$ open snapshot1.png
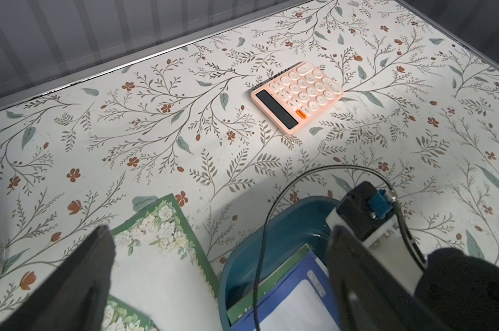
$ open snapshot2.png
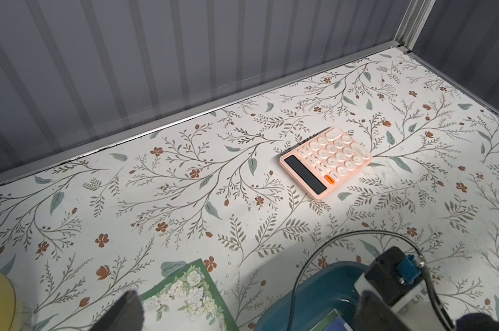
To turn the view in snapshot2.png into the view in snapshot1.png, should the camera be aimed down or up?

down

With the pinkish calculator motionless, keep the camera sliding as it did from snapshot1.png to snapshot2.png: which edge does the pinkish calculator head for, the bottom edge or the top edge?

the bottom edge

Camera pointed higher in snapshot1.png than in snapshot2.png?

no

